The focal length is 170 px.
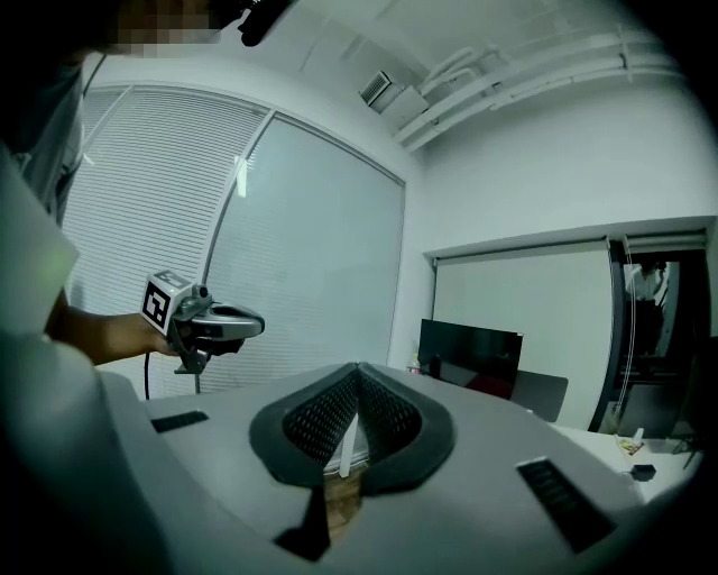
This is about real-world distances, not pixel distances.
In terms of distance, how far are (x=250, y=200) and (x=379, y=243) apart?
0.855 meters

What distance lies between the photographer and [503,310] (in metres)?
0.939

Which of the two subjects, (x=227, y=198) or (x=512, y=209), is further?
(x=512, y=209)

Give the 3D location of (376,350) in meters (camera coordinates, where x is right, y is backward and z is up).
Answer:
(0.113, -1.130, -0.480)

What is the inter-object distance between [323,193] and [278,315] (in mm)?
763

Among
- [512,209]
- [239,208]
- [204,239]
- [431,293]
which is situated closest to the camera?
[204,239]

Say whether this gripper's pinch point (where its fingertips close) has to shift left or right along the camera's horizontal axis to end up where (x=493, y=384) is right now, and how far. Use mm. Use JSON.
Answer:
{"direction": "right", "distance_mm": 670}

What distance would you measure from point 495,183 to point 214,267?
1.851m

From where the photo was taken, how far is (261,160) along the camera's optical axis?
2.521 ft

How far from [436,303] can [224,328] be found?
58.62 inches

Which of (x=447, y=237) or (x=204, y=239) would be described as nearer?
(x=204, y=239)

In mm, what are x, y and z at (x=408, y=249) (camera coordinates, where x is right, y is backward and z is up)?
(399, -1344, 264)

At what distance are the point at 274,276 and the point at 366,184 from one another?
0.919 metres

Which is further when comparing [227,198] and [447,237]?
[447,237]

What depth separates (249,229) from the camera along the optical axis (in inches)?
29.44

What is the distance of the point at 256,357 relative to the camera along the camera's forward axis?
731 mm

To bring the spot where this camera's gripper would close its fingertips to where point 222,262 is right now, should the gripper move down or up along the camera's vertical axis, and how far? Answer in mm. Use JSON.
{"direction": "up", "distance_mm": 148}

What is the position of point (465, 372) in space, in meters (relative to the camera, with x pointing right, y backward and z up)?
(0.580, -0.786, -0.499)

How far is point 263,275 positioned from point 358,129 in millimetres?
1377

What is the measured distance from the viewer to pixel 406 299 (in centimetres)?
130.4

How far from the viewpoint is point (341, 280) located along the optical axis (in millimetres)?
1018

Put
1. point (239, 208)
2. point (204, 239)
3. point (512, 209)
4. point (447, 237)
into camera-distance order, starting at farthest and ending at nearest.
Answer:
point (447, 237)
point (512, 209)
point (239, 208)
point (204, 239)

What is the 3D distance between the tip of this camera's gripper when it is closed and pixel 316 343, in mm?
888

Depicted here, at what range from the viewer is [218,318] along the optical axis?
0.199m

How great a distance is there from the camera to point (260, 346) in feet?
2.457

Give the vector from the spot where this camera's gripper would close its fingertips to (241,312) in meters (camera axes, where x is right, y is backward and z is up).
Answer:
(-0.181, -0.129, 0.004)

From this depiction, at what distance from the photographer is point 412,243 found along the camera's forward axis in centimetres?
137.5
